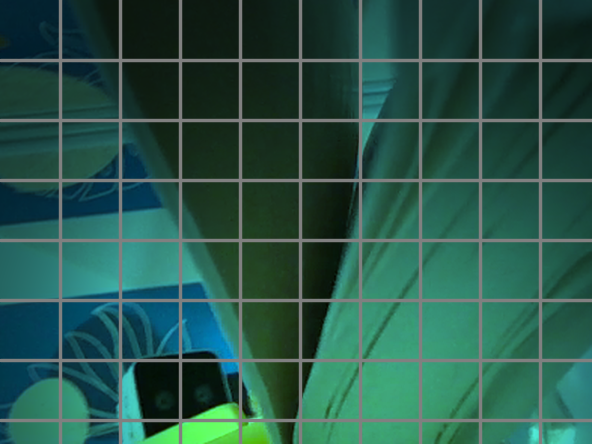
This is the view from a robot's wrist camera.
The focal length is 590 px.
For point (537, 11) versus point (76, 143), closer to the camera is point (537, 11).
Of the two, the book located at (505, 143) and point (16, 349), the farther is point (16, 349).
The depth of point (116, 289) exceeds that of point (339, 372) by 74.9cm.
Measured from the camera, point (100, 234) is 82.8cm away.
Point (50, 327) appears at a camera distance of 79.9cm.
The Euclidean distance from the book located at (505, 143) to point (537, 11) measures 1.1cm.
